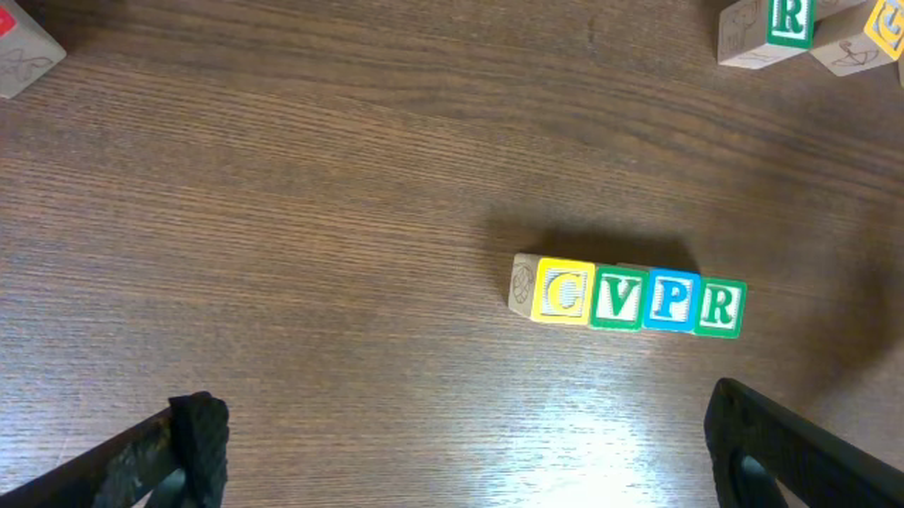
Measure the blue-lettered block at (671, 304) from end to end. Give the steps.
Physical span ~ 3.0 cm
Opposite edges: (668, 330), (676, 271)
Apparent span = sqrt((676 - 668)**2 + (330 - 271)**2) = 60 px
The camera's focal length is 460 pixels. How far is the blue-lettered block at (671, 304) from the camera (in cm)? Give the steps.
Depth = focal length * physical span / apparent span = 460 * 3.0 / 60 = 23.0 cm
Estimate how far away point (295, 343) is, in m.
0.21
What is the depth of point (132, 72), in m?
0.19
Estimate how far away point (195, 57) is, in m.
0.20
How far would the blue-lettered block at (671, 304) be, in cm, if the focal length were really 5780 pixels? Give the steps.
Depth = focal length * physical span / apparent span = 5780 * 3.0 / 60 = 289.0 cm
